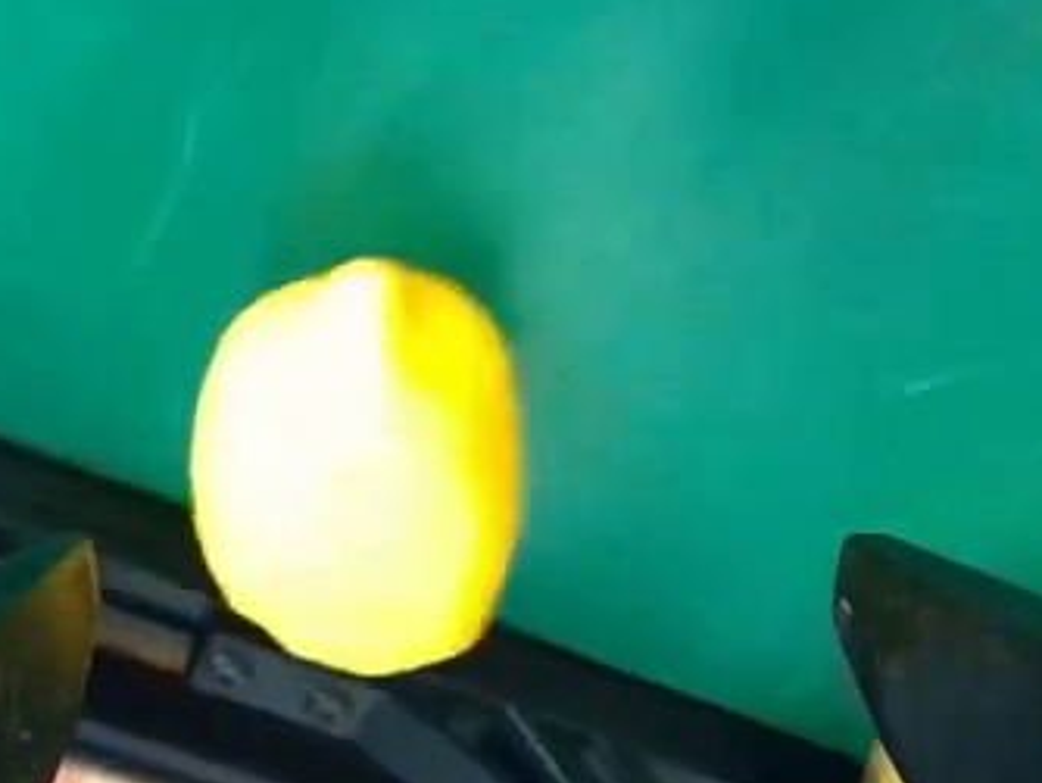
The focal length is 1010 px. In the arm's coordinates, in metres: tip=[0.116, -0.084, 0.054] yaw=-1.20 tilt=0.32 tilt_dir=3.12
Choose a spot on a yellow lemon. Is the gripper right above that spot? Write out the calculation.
Yellow lemon: at (354, 466)
Where the gripper would land: (492, 426)
Offset right in the picture ≈ -0.017 m
Offset up in the picture ≈ -0.002 m
Picture right, in the arm's axes = (cos(yaw), sin(yaw)) = (cos(-1.20), sin(-1.20)) = (0.362, -0.932)
Picture up, in the arm's axes = (-sin(yaw), cos(yaw)) = (0.932, 0.362)
Move = offset right × picture right + offset up × picture up = -0.017 × (0.362, -0.932) + (-0.002) × (0.932, 0.362) = (-0.008, 0.015) m
Goal = tip + move = (0.116, -0.084) + (-0.008, 0.015) = (0.108, -0.069) m
Length of the move = √((-0.008)² + 0.015²) = 0.017 m
Lined up (within 0.02 m)? 0.017 < 0.02, so yes
